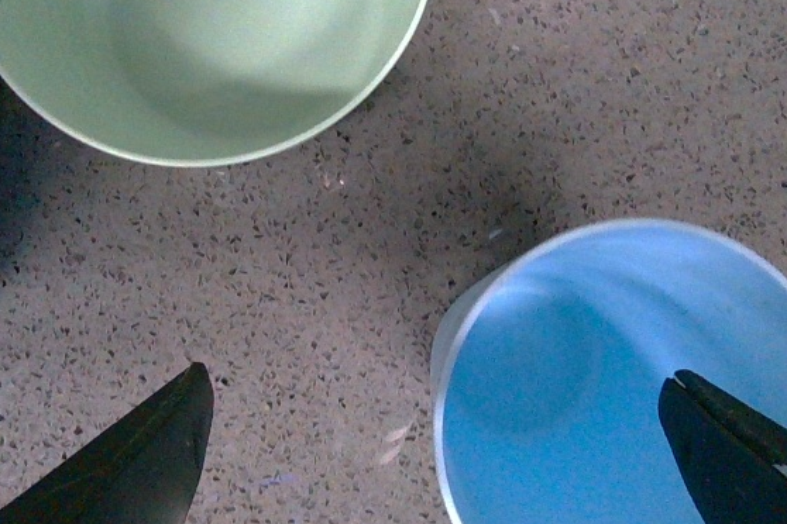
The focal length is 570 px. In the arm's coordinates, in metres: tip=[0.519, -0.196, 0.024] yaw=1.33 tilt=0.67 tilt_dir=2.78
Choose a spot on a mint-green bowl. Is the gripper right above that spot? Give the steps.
Mint-green bowl: at (174, 42)
Spot straight below the gripper: (428, 386)
Offset right in the image ≈ -0.070 m
Offset up in the image ≈ 0.101 m
Image right, in the arm's axes = (cos(yaw), sin(yaw)) = (cos(1.33), sin(1.33)) = (0.238, 0.971)
Image up, in the arm's axes = (-sin(yaw), cos(yaw)) = (-0.971, 0.238)
Move = offset right × image right + offset up × image up = -0.070 × (0.238, 0.971) + 0.101 × (-0.971, 0.238) = (-0.115, -0.044) m
Goal = tip + move = (0.519, -0.196) + (-0.115, -0.044) = (0.404, -0.240) m
Length of the move = √((-0.115)² + (-0.044)²) = 0.123 m
Lined up (within 0.02 m)? 0.123 ≥ 0.02, so no
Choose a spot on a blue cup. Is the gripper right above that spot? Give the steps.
Blue cup: at (556, 334)
Spot straight below the gripper: (428, 386)
Offset right in the image ≈ 0.056 m
Offset up in the image ≈ 0.013 m
Image right, in the arm's axes = (cos(yaw), sin(yaw)) = (cos(1.33), sin(1.33)) = (0.238, 0.971)
Image up, in the arm's axes = (-sin(yaw), cos(yaw)) = (-0.971, 0.238)
Move = offset right × image right + offset up × image up = 0.056 × (0.238, 0.971) + 0.013 × (-0.971, 0.238) = (0.001, 0.057) m
Goal = tip + move = (0.519, -0.196) + (0.001, 0.057) = (0.520, -0.139) m
Length of the move = √(0.001² + 0.057²) = 0.057 m
Lined up (within 0.02 m)? 0.057 ≥ 0.02, so no
